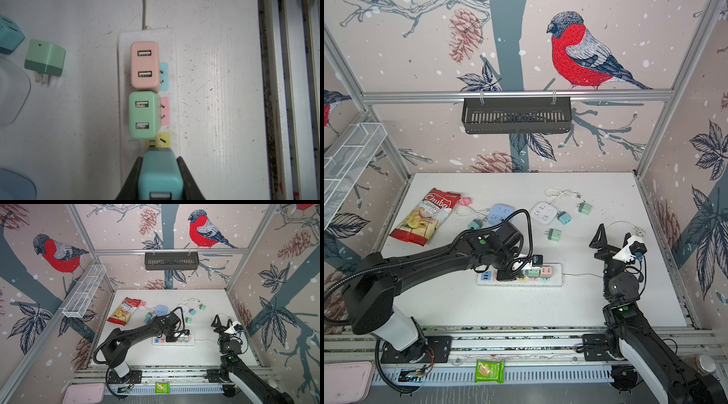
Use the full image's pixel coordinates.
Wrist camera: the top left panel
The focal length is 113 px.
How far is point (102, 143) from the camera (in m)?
0.185
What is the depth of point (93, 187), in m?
0.185
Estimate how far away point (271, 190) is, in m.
0.168
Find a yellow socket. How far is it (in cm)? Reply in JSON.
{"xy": [163, 140], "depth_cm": 14.5}
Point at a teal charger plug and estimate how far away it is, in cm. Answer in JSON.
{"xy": [160, 171], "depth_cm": 6.7}
